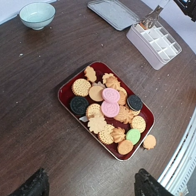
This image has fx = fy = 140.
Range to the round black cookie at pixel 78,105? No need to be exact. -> 33cm
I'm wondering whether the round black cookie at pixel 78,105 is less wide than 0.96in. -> no
